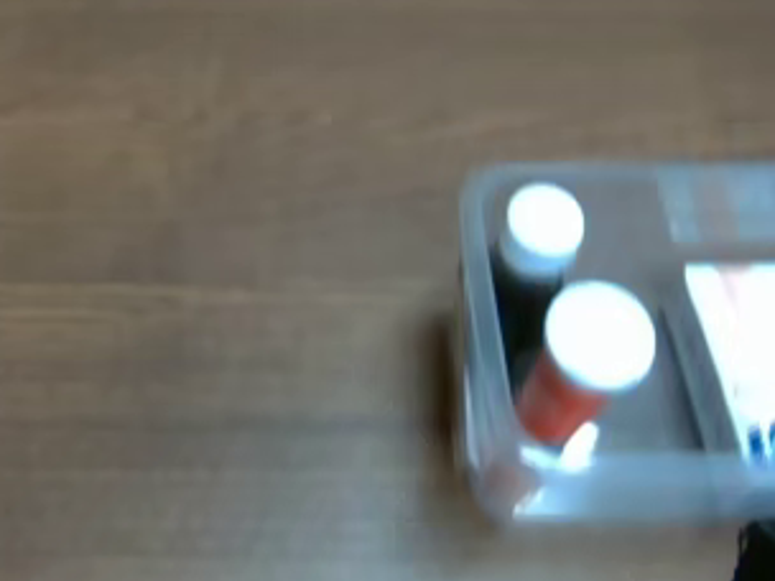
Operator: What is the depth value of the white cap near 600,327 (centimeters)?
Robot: About 26 cm
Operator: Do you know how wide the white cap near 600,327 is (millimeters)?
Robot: About 34 mm
